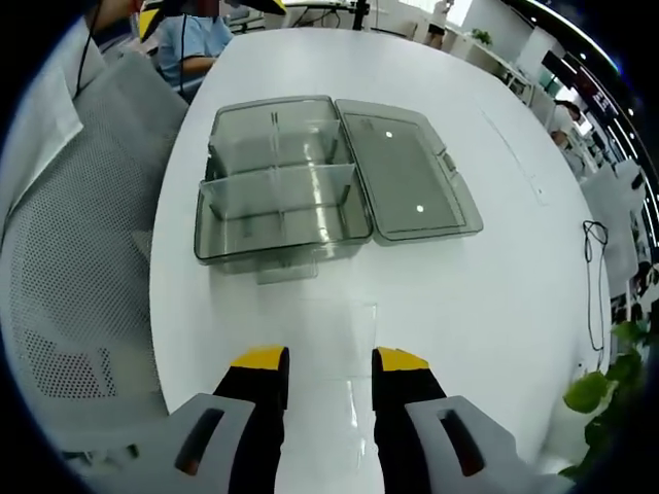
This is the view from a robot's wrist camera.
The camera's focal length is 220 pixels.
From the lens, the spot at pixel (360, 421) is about 13.2 centimeters away.
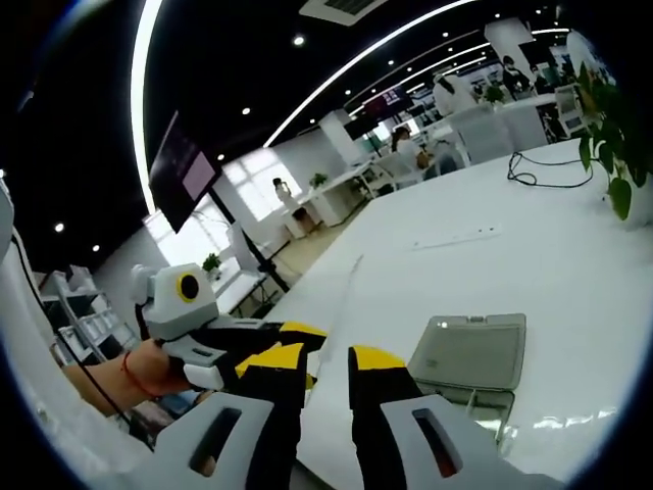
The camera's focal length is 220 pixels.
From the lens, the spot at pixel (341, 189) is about 418.1 centimeters away.
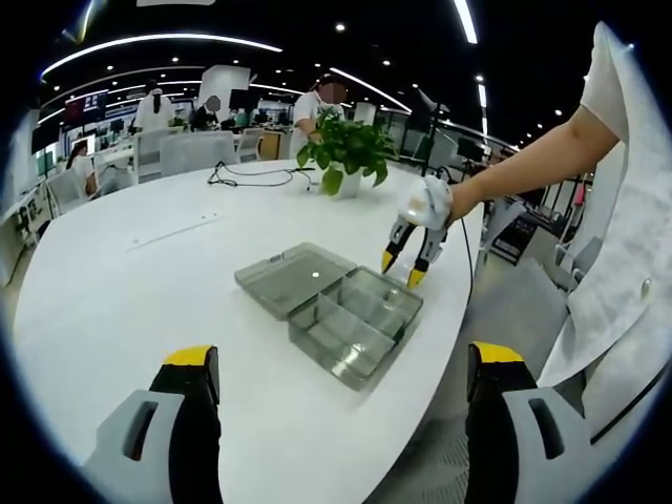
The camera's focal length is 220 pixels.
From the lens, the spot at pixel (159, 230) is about 39.8 centimeters away.
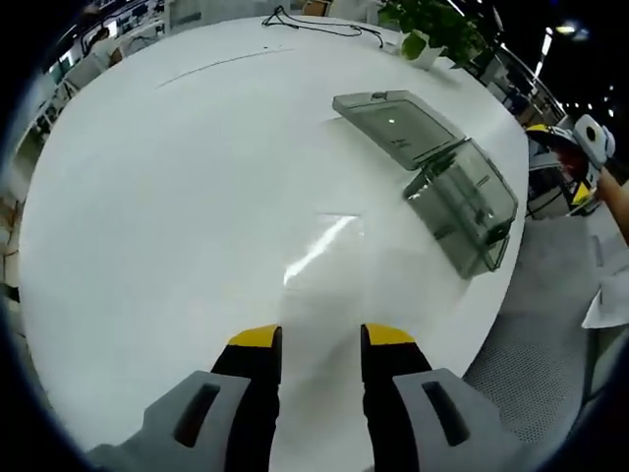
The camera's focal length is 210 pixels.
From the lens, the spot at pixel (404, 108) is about 22.9 centimeters away.
